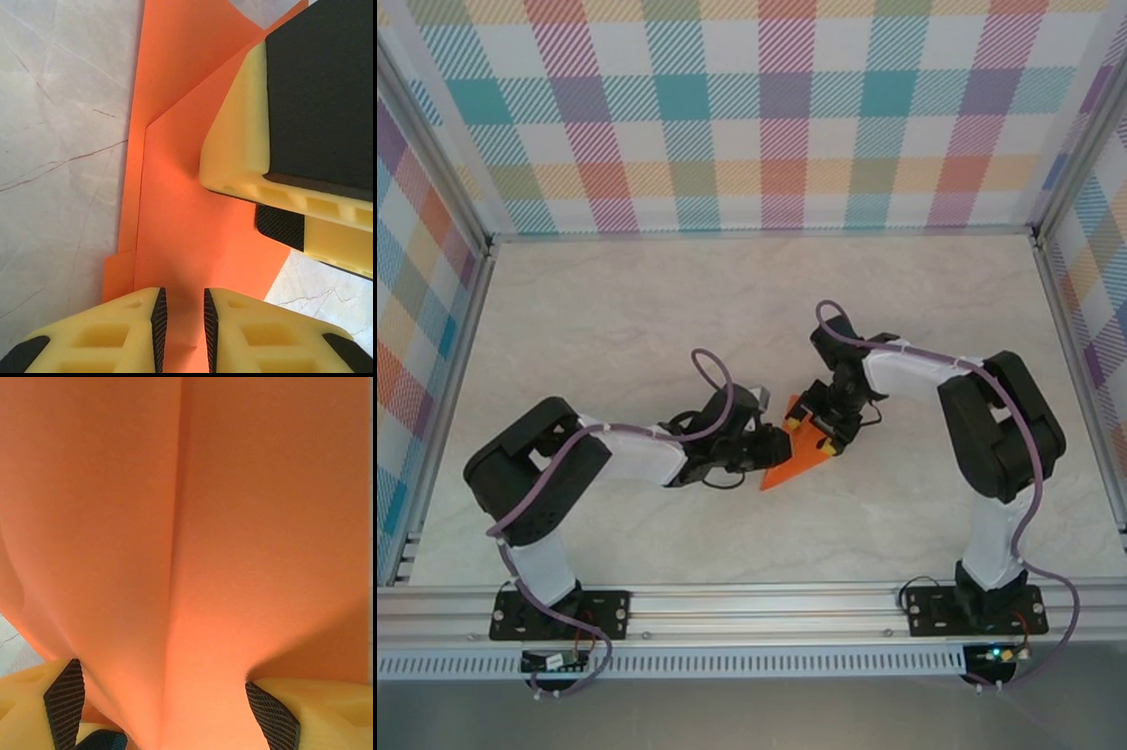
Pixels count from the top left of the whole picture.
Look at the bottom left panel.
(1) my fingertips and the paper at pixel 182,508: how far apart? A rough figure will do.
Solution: About 6 cm
